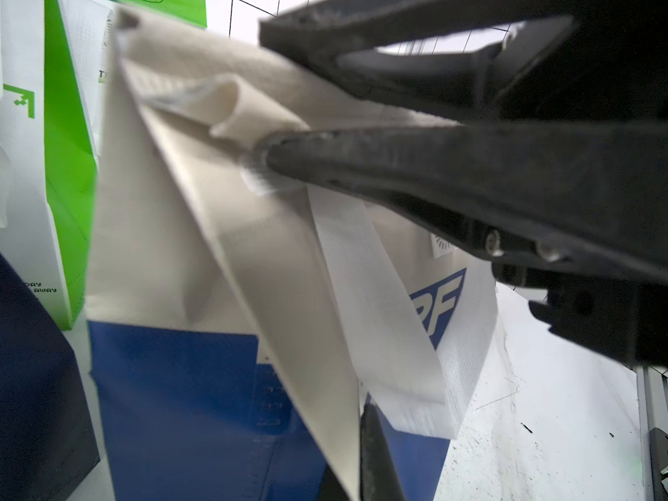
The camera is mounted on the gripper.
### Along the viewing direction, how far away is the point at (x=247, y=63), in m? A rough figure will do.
0.06

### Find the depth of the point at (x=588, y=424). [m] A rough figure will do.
0.35

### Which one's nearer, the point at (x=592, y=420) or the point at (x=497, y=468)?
point at (x=497, y=468)

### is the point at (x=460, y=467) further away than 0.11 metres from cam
yep

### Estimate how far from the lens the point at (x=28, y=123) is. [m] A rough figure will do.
0.19

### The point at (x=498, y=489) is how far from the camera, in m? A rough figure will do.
0.26

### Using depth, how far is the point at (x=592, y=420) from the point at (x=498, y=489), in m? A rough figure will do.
0.21

